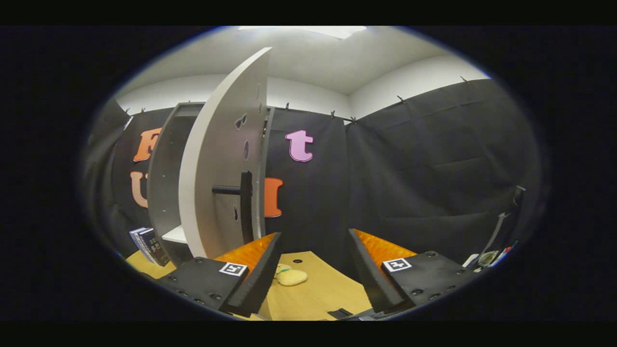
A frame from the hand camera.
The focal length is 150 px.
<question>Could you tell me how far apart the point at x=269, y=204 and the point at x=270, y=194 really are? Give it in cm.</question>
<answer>7cm</answer>
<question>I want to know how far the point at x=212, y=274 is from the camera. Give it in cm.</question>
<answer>6cm</answer>
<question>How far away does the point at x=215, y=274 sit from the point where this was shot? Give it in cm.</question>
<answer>6cm</answer>
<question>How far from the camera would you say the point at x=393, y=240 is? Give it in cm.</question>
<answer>87cm</answer>
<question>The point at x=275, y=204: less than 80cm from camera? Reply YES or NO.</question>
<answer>NO</answer>
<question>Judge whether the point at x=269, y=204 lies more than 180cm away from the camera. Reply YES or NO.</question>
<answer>NO</answer>
